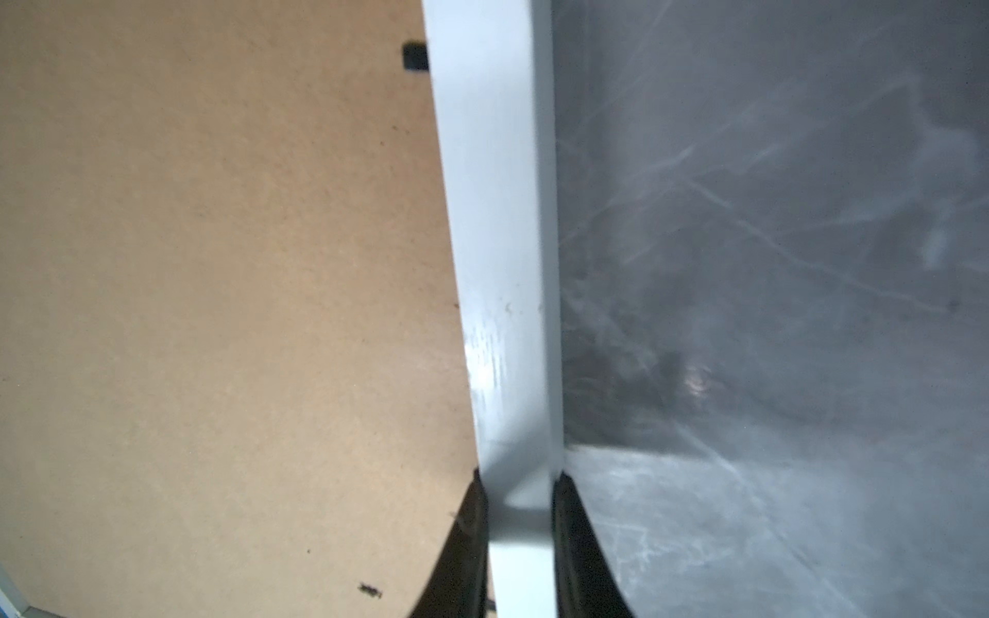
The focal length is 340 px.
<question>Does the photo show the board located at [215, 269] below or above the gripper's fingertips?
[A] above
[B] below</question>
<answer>A</answer>
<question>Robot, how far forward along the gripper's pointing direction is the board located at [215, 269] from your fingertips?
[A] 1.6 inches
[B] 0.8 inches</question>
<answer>A</answer>
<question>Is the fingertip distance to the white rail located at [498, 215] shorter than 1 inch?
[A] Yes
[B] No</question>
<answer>B</answer>
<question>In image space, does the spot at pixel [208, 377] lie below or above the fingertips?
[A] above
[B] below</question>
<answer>A</answer>
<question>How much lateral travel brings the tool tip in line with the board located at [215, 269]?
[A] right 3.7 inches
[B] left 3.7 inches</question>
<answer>B</answer>
